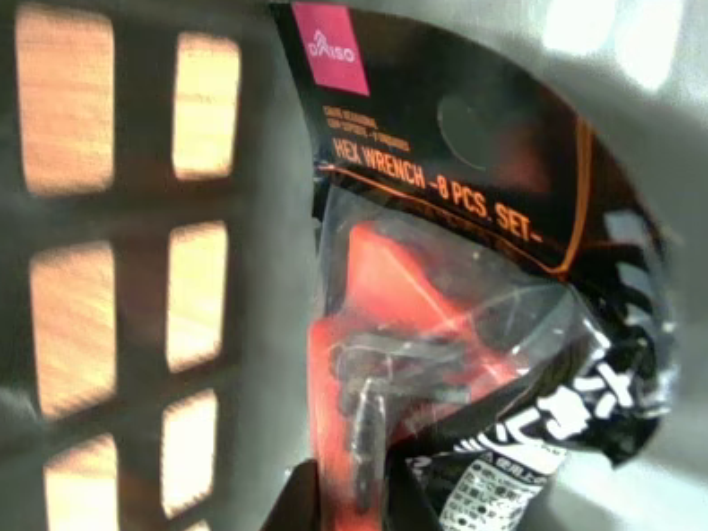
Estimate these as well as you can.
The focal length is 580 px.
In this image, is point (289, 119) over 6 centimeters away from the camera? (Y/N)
Y

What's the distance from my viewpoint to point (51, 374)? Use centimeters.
8.5

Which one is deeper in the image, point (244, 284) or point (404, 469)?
point (244, 284)

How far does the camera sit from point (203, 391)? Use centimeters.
11.2

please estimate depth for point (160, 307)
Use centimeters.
9.7

